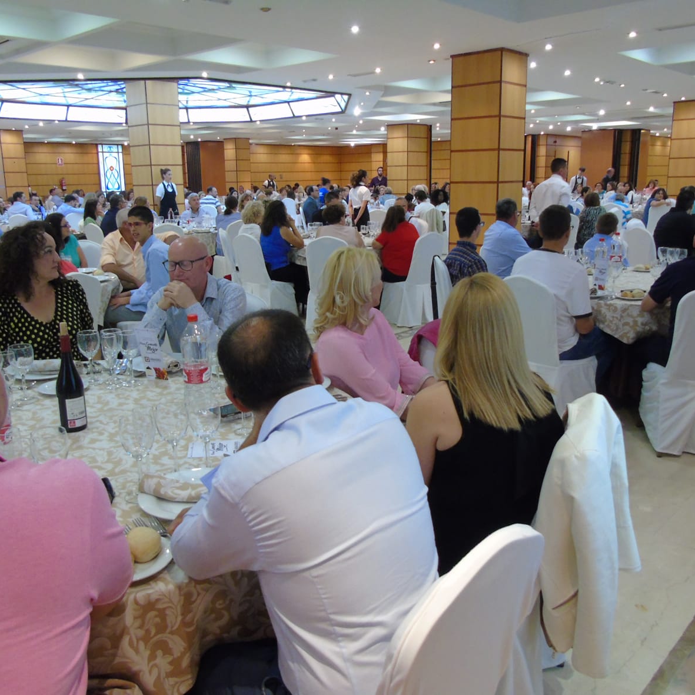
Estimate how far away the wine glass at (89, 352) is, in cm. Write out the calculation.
Edges: (87, 329), (91, 384)
True size: about 20.9 cm
Size in the image = sqrt((91 - 87)^2 + (384 - 329)^2) = 55 px
Focal length: about 670 px
Distance from the camera = focal length * true size / size in the image = 670 * 20.9 / 55 = 254.6 cm
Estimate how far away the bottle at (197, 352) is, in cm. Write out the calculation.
Edges: (190, 313), (197, 384)
True size: about 23.3 cm
Size in the image = sqrt((197 - 190)^2 + (384 - 313)^2) = 71 px
Distance from the camera = focal length * true size / size in the image = 670 * 23.3 / 71 = 219.9 cm
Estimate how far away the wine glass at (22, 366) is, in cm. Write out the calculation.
Edges: (19, 343), (23, 403)
True size: about 21.2 cm
Size in the image = sqrt((23 - 19)^2 + (403 - 343)^2) = 60 px
Distance from the camera = focal length * true size / size in the image = 670 * 21.2 / 60 = 236.7 cm
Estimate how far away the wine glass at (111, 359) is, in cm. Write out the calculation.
Edges: (110, 328), (110, 388)
True size: about 23.0 cm
Size in the image = 388 - 328 = 60 px
Distance from the camera = focal length * true size / size in the image = 670 * 23.0 / 60 = 256.8 cm
